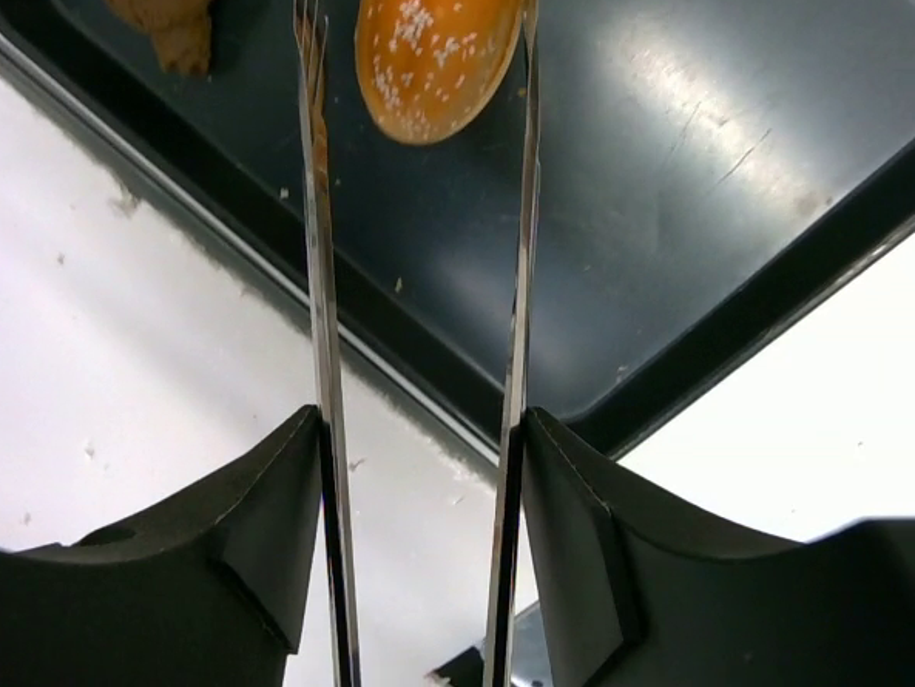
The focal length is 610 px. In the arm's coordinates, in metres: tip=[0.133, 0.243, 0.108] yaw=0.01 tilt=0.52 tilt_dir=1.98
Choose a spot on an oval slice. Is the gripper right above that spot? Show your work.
Oval slice: pixel (440, 10)
Going straight down, the gripper lands at: (486, 271)
Offset right in the image ≈ -0.011 m
Offset up in the image ≈ 0.097 m
Image right, in the arm's axes = (cos(yaw), sin(yaw)) = (cos(0.01), sin(0.01)) = (1.000, 0.010)
Image up, in the arm's axes = (-sin(yaw), cos(yaw)) = (-0.010, 1.000)
Move = offset right * image right + offset up * image up = -0.011 * (1.000, 0.010) + 0.097 * (-0.010, 1.000) = (-0.012, 0.097) m
New position = tip + move = (0.133, 0.243) + (-0.012, 0.097) = (0.121, 0.340) m
Distance to move = sqrt((-0.012)^2 + 0.097^2) = 0.098 m
Lined up (within 0.02 m)? 0.098 >= 0.02, so no
